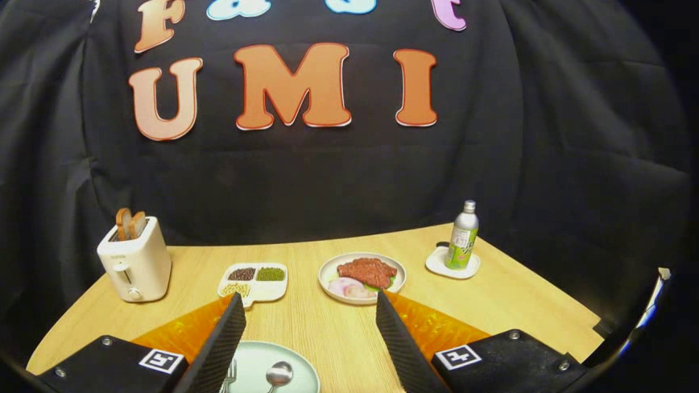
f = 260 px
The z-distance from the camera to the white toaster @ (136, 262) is 37.8 cm.
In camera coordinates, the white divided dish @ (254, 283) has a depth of 52.9 cm.
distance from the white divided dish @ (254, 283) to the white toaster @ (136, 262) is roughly 26.4 cm
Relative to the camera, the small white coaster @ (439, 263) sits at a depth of 61.8 cm.
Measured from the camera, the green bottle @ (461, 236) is 54.9 cm away.
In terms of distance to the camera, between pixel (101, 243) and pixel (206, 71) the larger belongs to pixel (206, 71).
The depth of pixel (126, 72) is 56.5 cm.
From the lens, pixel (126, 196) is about 71.6 cm away.
